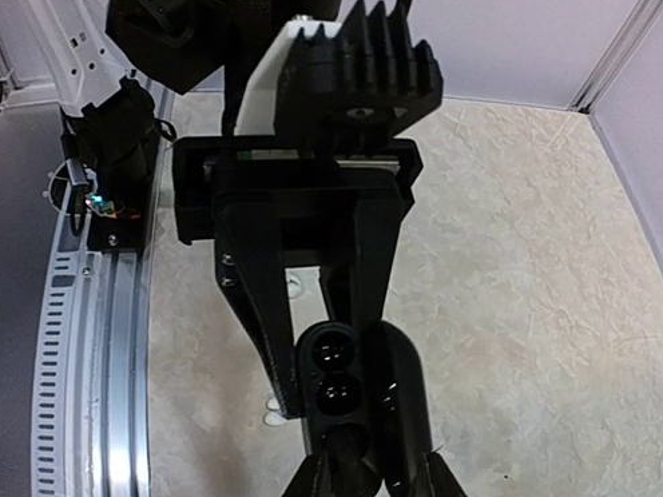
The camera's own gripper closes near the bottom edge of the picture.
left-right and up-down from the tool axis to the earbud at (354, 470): left 0.5 centimetres, down 3.8 centimetres
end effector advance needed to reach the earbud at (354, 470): 2.9 centimetres
